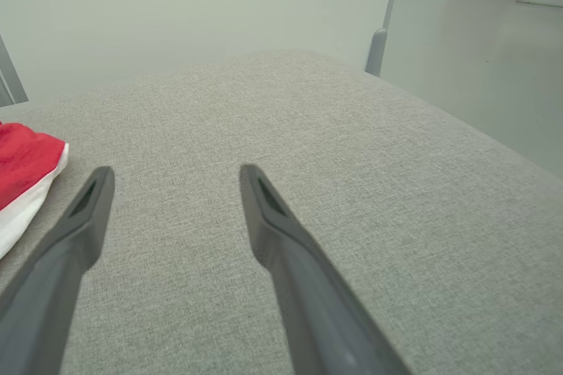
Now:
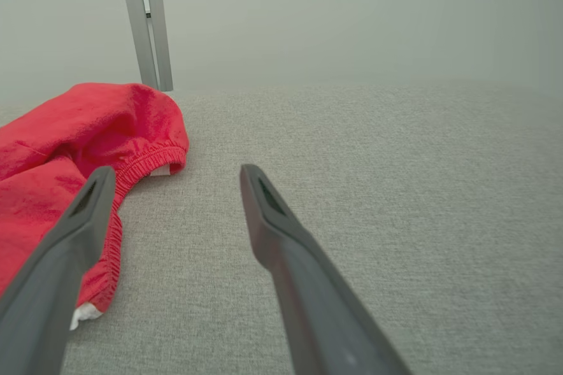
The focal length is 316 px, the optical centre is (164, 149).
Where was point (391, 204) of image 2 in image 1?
[172, 167]
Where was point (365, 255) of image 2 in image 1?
[146, 215]
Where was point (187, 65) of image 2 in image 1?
[37, 77]
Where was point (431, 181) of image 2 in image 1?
[206, 141]
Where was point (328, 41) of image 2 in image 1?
[161, 35]
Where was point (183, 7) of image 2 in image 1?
[16, 19]
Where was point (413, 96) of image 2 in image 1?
[210, 73]
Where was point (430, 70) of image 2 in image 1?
[249, 48]
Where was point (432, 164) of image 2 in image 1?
[210, 126]
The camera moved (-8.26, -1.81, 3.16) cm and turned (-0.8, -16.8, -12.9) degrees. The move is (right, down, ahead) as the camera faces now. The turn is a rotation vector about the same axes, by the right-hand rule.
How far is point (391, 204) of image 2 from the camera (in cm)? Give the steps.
Same point in image 1: (172, 167)
Lens distortion: small
Corrected for the turn = (172, 167) rotated by (0.8, 16.8, 12.9) degrees = (263, 176)
Shift in x = 263 - 391 = -128 px
Pixels from centre = 263 - 164 = 99 px
Depth = (focal length * move right - pixels from centre * move ahead) / shift = (316 * (-8.26) - 99 * 3.16) / (-128) = (-2610.16 - 312.84) / (-128) = -2923 / (-128) = 22.8 cm
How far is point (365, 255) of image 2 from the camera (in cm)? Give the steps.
Same point in image 1: (146, 215)
Lens distortion: small
Corrected for the turn = (146, 215) rotated by (0.8, 16.8, 12.9) degrees = (225, 216)
Shift in x = 225 - 365 = -140 px
Pixels from centre = 225 - 164 = 61 px
Depth = (focal length * move right - pixels from centre * move ahead) / shift = (316 * (-8.26) - 61 * 3.16) / (-140) = (-2610.16 - 192.76) / (-140) = -2802.92 / (-140) = 20.0 cm
